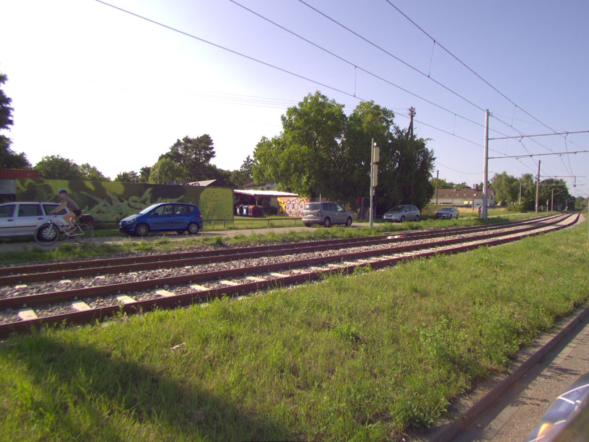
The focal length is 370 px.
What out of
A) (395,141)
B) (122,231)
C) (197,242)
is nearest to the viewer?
(197,242)

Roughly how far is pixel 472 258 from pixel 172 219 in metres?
12.9

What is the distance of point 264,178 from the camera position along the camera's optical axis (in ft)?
141

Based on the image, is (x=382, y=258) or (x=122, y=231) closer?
(x=382, y=258)

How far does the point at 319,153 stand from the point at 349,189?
16.8ft

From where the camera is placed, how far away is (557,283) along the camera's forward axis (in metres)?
6.90

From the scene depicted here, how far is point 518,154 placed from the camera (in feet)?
109

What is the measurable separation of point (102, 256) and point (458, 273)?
27.7 ft

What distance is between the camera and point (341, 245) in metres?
12.7

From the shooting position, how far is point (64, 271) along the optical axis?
678 centimetres

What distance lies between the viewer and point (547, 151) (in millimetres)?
31903

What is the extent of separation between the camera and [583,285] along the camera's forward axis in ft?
22.9

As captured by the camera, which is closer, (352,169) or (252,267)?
(252,267)

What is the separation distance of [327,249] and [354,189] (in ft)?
88.4

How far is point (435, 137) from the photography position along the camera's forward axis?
42.2 m

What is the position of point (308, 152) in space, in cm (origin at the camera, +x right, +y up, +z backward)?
(128, 637, -3517)

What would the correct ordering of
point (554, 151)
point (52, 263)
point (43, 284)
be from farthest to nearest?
point (554, 151) → point (52, 263) → point (43, 284)

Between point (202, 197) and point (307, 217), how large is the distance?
954 centimetres

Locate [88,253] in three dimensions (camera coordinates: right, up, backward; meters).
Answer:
(-5.38, -0.83, -9.29)

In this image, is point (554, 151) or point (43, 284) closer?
point (43, 284)

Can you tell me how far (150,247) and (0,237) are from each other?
6348mm

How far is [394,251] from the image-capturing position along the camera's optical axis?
38.9 ft

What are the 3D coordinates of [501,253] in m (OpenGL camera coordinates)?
(5.07, -0.76, -9.25)
